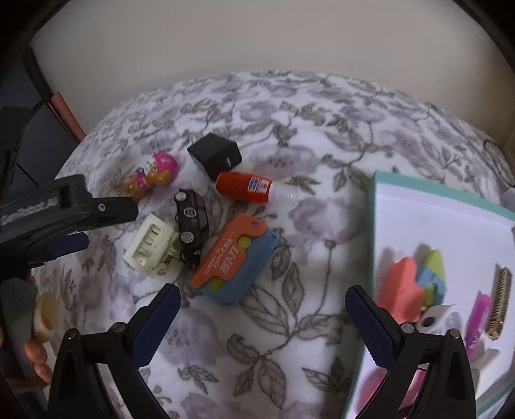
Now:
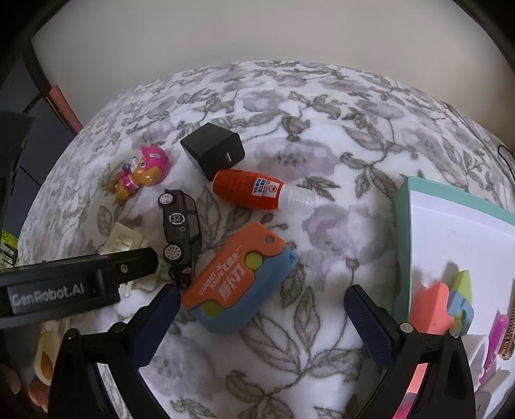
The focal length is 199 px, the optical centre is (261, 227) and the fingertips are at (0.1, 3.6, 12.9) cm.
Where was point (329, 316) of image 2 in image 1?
[311, 286]
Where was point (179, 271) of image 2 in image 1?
[191, 253]
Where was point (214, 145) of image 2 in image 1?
[216, 152]
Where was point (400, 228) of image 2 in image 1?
[370, 215]
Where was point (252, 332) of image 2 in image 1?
[248, 301]
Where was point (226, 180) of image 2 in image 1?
[226, 180]
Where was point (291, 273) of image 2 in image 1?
[279, 252]
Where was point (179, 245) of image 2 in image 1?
[192, 232]
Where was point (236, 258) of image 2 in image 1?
[230, 241]
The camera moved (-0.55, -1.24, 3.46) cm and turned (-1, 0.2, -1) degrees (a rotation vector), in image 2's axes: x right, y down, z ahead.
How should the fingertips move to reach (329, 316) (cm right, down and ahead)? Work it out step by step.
Match in image 1: (311, 286)
Lens distortion: too large to triangulate
Depth by eye ≈ 11.0 cm
Right of the camera ≈ 4.3 cm
Down from the camera ≈ 5.5 cm
From the fingertips = (right, down, depth) - fingertips = (4.3, 5.5, 11.0) - (0.1, 3.6, 12.9) = (4.2, 1.9, -1.9) cm
Between the fingers? maybe
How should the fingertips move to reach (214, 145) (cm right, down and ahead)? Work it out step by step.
Match in image 1: (216, 152)
Lens distortion: small
Without the rotation = (216, 152) rotated by (1, -0.2, 1) degrees = (216, 147)
Parallax in x = 216 - 214 = 2 px, too small to triangulate
Depth by eye ≈ 15.0 cm
Right of the camera ≈ -3.9 cm
Down from the camera ≈ -6.7 cm
From the fingertips = (right, down, depth) - fingertips = (-3.9, -6.7, 15.0) - (0.1, 3.6, 12.9) = (-4.0, -10.3, 2.1) cm
Between the fingers? no
